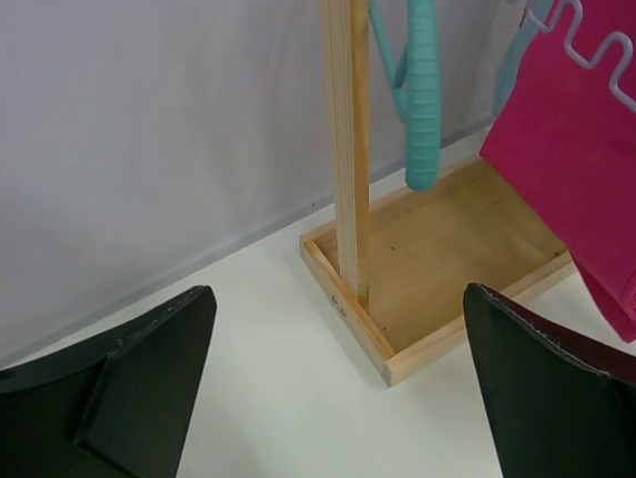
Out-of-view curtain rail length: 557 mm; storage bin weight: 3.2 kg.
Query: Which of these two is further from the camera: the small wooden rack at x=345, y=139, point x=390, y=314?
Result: point x=390, y=314
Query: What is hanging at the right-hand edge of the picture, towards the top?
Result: It is a piece of bright pink-red fabric.
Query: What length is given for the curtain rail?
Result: 557 mm
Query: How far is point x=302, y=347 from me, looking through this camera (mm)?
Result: 577
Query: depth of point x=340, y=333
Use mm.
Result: 586
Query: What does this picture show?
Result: Two dark gripper fingers are in front of a wooden stand on a white surface, with a teal hanger and a bright pink-red cloth hanging above its base.
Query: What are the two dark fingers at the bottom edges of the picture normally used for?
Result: Gripping and picking up objects
